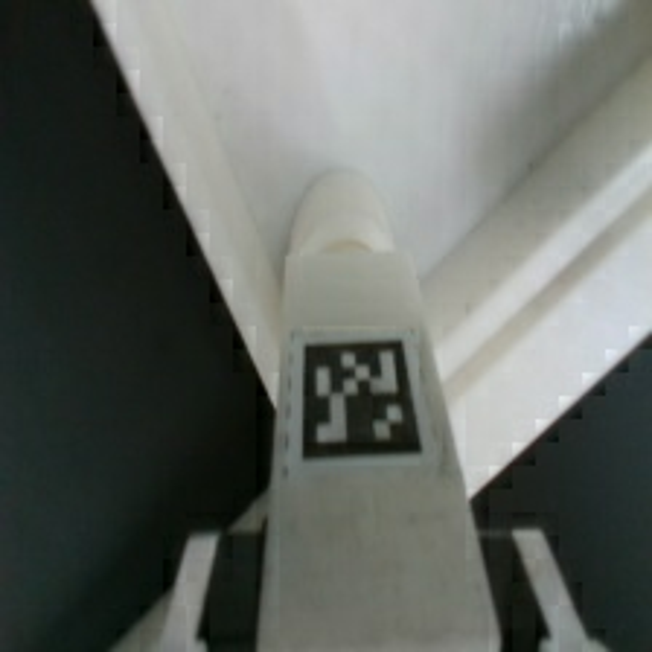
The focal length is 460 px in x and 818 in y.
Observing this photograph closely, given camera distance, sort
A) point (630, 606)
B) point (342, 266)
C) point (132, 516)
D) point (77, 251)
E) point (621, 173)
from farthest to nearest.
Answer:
point (630, 606) → point (132, 516) → point (77, 251) → point (621, 173) → point (342, 266)

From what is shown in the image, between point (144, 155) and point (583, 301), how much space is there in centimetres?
13.0

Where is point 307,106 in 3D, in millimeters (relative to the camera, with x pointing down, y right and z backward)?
(-36, -7, -137)

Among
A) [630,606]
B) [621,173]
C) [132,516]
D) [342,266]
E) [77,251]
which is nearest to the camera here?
[342,266]

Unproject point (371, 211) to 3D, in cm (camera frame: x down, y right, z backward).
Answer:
(-1.7, 1.1, -12.9)

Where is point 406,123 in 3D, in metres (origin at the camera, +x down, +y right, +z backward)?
(-0.034, 0.023, -0.140)

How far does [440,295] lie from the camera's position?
14.3 cm

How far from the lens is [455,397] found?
0.134 metres

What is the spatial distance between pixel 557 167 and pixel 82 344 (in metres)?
0.154

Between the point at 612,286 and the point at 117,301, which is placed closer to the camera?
the point at 612,286

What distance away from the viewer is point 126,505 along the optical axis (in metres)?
0.170

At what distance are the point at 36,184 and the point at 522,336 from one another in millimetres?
145

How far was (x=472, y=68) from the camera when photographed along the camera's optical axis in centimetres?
13.7

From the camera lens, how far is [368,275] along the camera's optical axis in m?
0.096

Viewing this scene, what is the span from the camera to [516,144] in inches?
5.65

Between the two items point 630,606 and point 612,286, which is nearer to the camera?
point 612,286

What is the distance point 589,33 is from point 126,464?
171 millimetres

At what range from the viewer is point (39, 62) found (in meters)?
0.130

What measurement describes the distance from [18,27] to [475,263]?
13.6 cm

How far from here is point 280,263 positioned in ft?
0.483

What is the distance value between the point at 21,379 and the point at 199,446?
0.194 feet

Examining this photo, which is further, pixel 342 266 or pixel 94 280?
pixel 94 280

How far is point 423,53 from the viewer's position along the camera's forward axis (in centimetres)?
13.5
